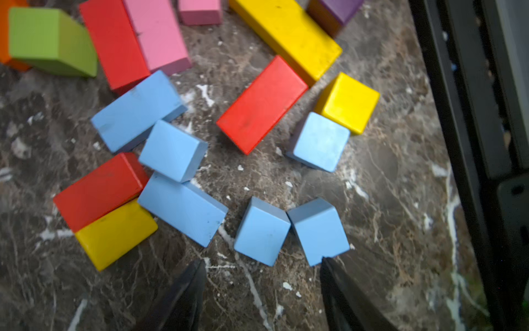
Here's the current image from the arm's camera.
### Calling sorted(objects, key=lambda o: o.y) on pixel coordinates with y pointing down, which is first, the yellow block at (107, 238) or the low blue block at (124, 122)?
the low blue block

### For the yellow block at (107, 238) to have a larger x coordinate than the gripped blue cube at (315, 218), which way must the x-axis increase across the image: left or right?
left

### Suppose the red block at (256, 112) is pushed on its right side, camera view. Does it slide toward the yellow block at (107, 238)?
yes

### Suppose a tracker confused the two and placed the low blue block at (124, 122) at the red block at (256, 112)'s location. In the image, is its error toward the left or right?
right

